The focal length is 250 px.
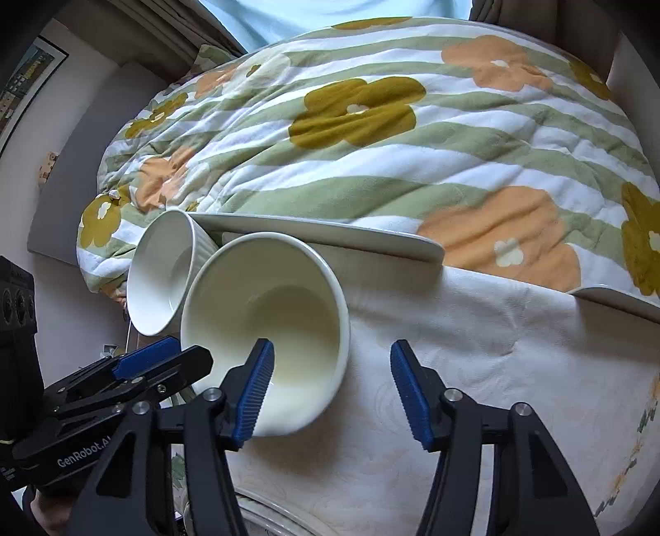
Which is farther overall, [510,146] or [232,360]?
[510,146]

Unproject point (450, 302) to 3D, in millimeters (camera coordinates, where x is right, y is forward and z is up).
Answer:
(71, 139, -13)

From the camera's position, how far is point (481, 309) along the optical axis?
0.432 ft

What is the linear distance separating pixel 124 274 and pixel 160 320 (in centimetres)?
57.7

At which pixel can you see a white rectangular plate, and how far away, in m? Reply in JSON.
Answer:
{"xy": [330, 235], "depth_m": 0.158}

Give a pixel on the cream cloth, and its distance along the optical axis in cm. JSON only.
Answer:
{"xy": [495, 371], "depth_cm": 12.5}

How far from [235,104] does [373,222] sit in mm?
581

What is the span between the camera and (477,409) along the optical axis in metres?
0.065

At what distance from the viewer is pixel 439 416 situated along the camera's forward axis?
6.9cm

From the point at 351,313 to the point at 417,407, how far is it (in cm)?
9.0

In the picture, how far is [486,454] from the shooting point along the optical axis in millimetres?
113

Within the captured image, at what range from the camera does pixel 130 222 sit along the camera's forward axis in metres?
0.581

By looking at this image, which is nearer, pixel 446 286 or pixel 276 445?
pixel 446 286

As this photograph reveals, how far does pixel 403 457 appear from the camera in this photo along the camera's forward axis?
0.432 ft

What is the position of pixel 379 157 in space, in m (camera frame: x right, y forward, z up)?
(0.076, 0.362, 0.195)

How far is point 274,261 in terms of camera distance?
15.3 centimetres

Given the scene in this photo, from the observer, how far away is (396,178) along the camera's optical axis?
35.2cm

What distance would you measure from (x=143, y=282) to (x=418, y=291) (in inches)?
9.82

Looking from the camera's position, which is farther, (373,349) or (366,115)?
(366,115)
